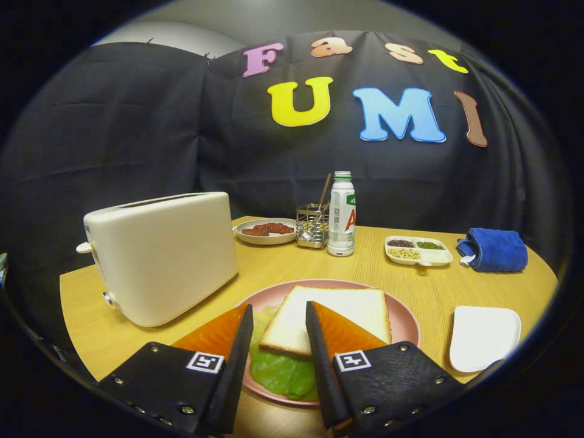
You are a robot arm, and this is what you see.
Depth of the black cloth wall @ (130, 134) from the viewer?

0.634 m.

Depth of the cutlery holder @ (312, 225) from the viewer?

0.492 m.

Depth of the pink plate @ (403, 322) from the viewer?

0.169 m.

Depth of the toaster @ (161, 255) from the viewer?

0.192 m.

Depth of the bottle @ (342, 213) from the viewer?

0.410 m.

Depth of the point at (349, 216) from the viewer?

0.410 m.

